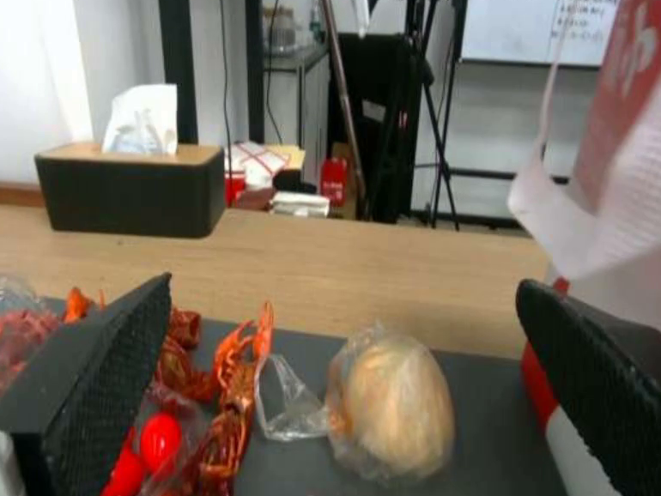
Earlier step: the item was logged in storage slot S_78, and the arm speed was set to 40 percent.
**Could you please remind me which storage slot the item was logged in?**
Slot S_78.

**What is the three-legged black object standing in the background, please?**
A tripod or stand.

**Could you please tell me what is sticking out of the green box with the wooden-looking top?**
The box is black; a white tissue.

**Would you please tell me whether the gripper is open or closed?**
The gripper is open.

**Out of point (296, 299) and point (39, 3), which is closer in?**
point (296, 299)

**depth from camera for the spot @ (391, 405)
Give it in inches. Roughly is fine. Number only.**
11

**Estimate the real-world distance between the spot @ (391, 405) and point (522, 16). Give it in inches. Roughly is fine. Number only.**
87

